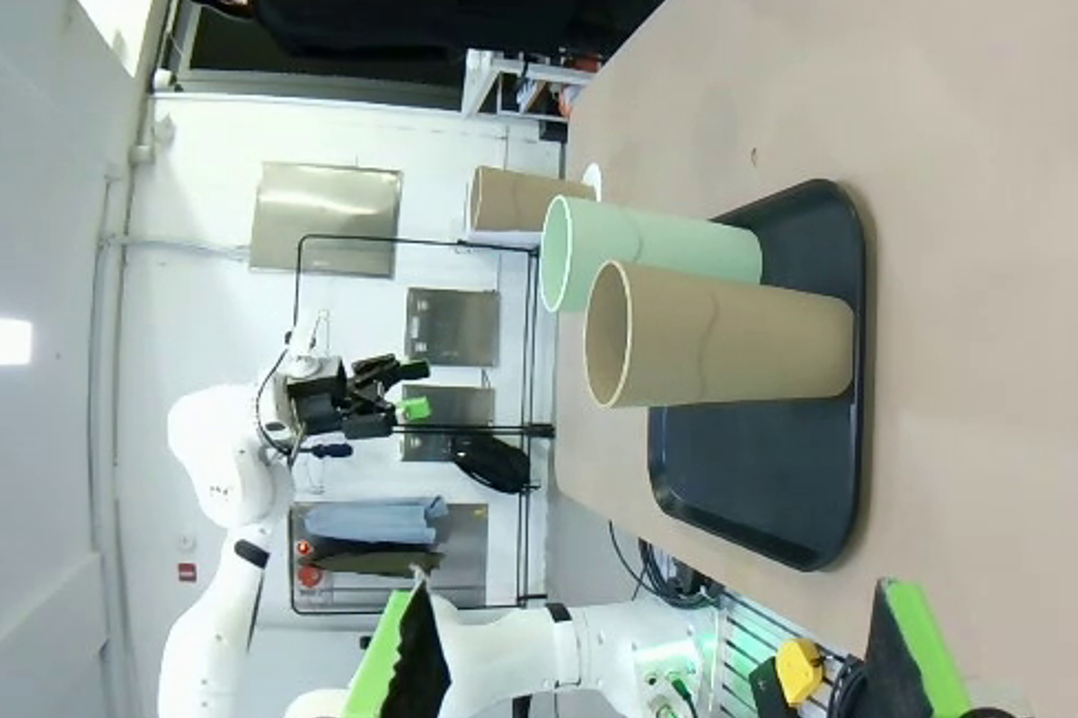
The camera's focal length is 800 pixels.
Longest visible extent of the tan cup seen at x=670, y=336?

16.7 centimetres.

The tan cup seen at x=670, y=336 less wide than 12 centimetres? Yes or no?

Yes.

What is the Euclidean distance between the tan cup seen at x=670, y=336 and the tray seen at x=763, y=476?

21.0 centimetres.

